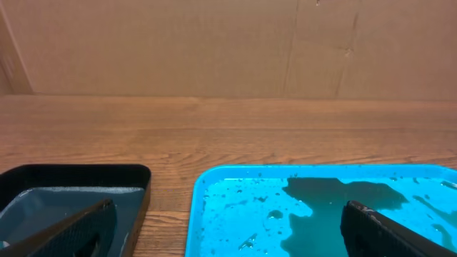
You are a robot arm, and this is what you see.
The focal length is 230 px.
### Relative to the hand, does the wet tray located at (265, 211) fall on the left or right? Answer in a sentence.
I'm going with right.

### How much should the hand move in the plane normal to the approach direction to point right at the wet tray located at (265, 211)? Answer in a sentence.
The gripper should go 5 cm right and 15 cm down.

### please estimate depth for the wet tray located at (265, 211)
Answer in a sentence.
That's 29 cm.

